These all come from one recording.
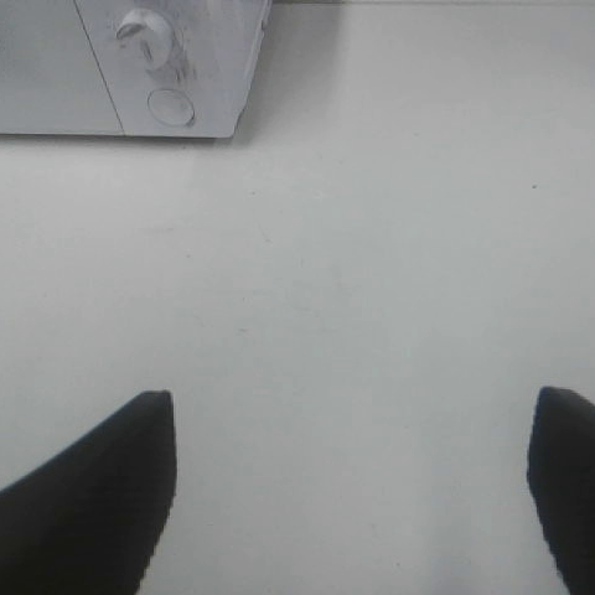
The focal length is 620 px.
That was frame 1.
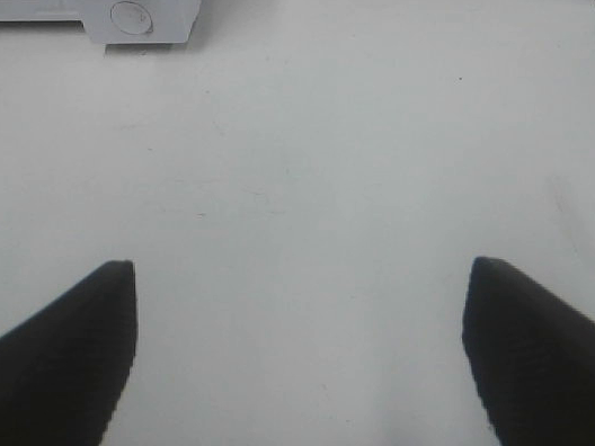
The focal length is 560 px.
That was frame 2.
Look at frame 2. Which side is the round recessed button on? Left.
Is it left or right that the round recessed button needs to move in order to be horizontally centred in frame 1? Right.
